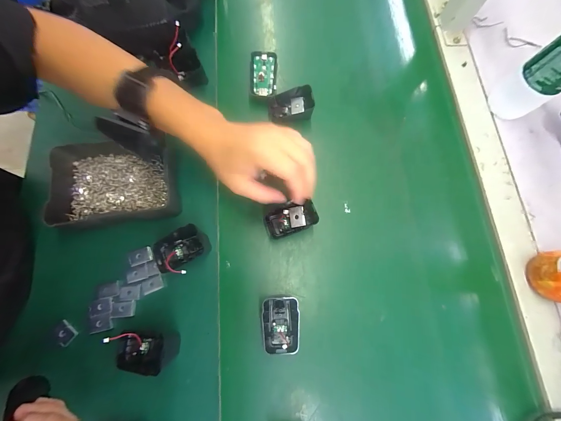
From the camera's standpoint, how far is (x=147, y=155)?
37.1 cm

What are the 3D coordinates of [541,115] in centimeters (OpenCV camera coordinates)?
(43.7, -15.9, 41.7)

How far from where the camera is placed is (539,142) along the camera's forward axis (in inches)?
16.03

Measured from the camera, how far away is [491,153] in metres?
0.40

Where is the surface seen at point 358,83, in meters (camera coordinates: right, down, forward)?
(0.138, -0.225, 0.441)

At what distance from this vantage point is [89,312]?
330mm

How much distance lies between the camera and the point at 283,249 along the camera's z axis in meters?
0.36

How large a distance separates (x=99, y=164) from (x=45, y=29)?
162mm

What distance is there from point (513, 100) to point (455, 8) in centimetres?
18.1

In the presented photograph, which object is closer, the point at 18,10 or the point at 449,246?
the point at 18,10

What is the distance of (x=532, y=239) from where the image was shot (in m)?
0.36

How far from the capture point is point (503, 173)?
389 millimetres

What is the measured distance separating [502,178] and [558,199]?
0.08 m

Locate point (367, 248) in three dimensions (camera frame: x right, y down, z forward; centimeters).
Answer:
(14.3, 6.3, 41.2)

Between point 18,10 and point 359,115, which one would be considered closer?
point 18,10

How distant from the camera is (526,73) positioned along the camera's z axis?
0.35 m

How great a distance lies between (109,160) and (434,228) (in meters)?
0.49

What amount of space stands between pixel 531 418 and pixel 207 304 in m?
0.43

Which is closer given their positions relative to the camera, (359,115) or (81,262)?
(81,262)

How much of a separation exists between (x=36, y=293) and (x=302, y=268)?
0.37 metres

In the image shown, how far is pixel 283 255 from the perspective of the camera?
35.5 cm
